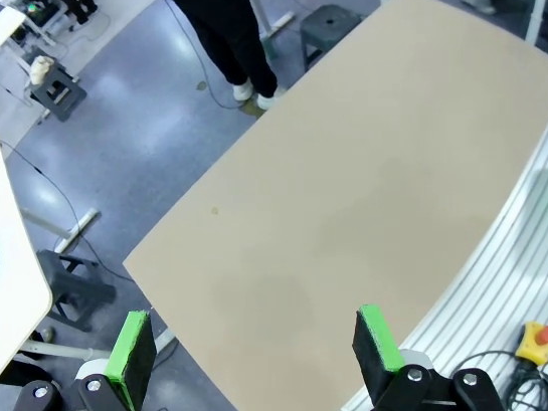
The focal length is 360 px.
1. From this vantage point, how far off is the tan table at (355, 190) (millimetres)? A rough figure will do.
768
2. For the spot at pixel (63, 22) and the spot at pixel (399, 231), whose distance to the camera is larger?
spot at pixel (63, 22)
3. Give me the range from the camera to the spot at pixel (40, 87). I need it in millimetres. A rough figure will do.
2421
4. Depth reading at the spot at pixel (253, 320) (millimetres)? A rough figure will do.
712
